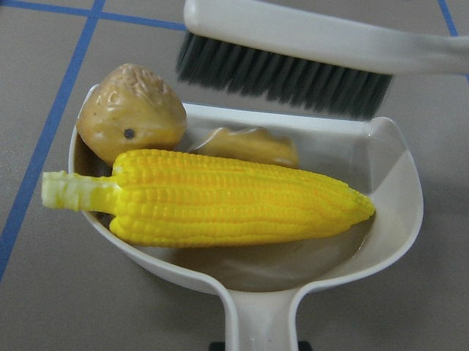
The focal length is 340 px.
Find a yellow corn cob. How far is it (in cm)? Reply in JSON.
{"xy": [173, 199], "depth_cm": 16.6}
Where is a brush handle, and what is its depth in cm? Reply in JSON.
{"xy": [258, 25], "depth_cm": 15.3}
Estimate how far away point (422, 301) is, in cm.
24.3
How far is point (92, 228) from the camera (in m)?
0.234
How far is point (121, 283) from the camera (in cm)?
22.0
